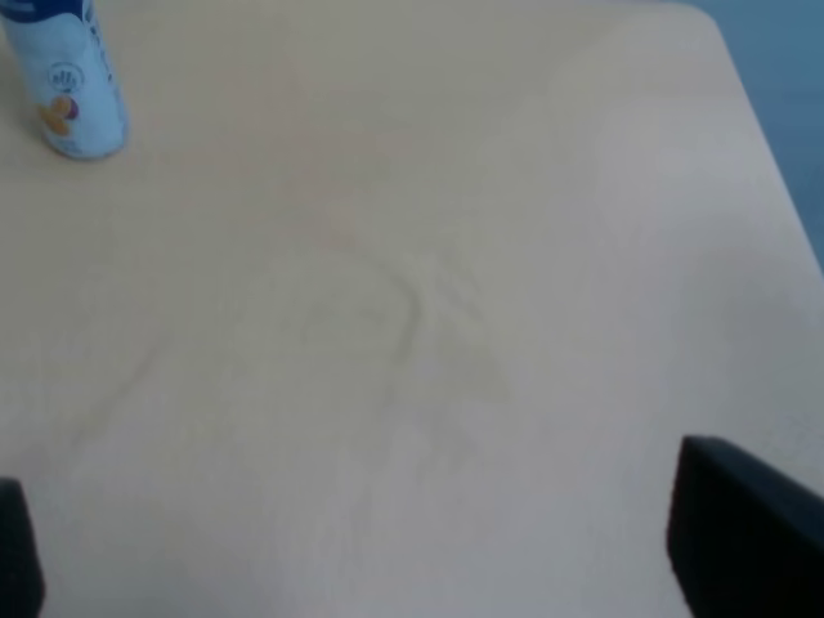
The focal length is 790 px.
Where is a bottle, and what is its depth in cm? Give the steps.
Location: (65, 77)
Edges: (25, 87), (110, 60)
Size in pixels = sqrt((110 - 25)^2 + (87 - 60)^2) = 89 px
Actual size ≈ 4.9 cm
Distance = focal length * actual size / size in pixels = 790 * 4.9 / 89 = 43.5 cm
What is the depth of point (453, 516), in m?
0.382
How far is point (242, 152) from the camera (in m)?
0.513
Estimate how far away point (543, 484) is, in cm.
39.5
